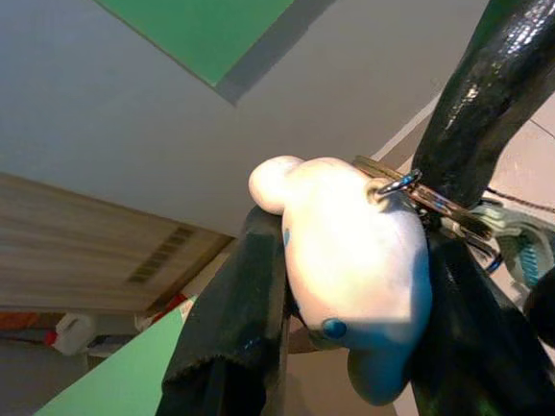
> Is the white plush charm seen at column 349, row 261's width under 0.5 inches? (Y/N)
N
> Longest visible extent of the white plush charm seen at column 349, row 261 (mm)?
Approx. 42 millimeters
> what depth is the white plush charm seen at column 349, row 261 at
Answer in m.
Approx. 0.063 meters
